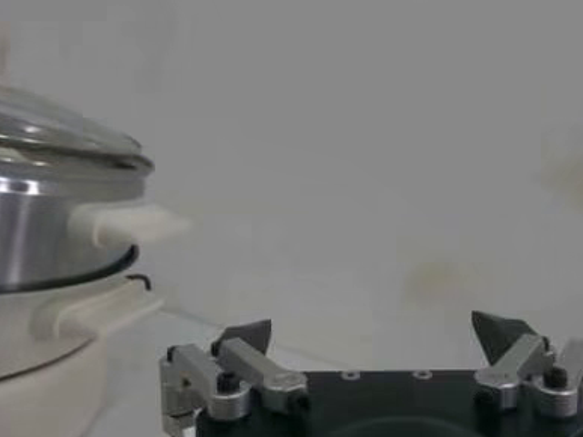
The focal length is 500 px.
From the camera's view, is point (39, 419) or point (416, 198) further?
point (416, 198)

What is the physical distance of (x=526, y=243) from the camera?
57.8cm

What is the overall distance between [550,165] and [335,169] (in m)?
0.26

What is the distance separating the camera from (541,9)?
542mm

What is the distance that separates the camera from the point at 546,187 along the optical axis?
0.56m

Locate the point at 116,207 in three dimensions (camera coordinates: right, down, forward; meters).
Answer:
(-0.111, -0.007, 0.338)

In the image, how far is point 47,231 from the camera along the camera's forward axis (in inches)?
11.93

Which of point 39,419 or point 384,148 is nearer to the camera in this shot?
point 39,419

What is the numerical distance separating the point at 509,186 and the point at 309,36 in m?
0.31

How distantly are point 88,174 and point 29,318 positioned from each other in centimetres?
9.1

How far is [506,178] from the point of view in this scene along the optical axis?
1.890ft

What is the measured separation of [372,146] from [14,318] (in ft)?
1.42

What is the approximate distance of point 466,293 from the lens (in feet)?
1.99

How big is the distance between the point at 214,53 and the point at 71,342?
1.447 ft

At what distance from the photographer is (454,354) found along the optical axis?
62.3 cm

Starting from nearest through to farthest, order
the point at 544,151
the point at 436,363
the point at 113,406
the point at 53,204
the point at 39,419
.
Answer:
the point at 53,204 < the point at 39,419 < the point at 113,406 < the point at 544,151 < the point at 436,363

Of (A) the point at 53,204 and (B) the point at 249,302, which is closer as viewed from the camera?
(A) the point at 53,204

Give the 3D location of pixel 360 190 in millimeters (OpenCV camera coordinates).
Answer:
(89, -35, 631)

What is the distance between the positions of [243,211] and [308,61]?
214 millimetres

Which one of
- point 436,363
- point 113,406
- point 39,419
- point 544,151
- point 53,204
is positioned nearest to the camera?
point 53,204

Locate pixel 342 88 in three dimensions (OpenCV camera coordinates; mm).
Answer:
(66, -164, 624)

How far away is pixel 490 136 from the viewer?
1.889 ft

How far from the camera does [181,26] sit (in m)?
0.68
